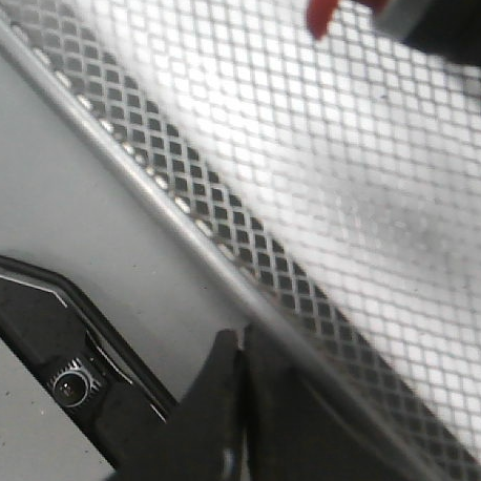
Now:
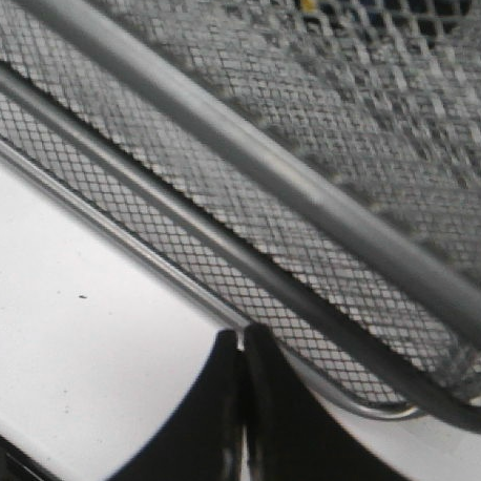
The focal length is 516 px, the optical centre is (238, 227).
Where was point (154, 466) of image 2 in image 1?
on the gripper
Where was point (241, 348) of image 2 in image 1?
on the gripper
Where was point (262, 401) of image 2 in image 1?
on the gripper
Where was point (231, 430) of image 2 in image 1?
on the gripper
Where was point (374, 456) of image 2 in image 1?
on the gripper
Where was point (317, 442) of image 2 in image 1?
on the gripper
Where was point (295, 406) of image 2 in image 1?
on the gripper
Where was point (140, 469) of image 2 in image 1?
on the gripper
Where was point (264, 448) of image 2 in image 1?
on the gripper
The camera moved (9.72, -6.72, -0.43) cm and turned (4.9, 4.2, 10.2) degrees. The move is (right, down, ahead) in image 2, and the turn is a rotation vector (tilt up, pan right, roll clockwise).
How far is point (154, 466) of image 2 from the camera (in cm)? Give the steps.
Match in image 1: it moves with the camera, so can't triangulate
Estimated depth ≈ 6.5 cm
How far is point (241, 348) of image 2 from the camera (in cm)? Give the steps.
Match in image 1: it moves with the camera, so can't triangulate
Estimated depth ≈ 10.4 cm
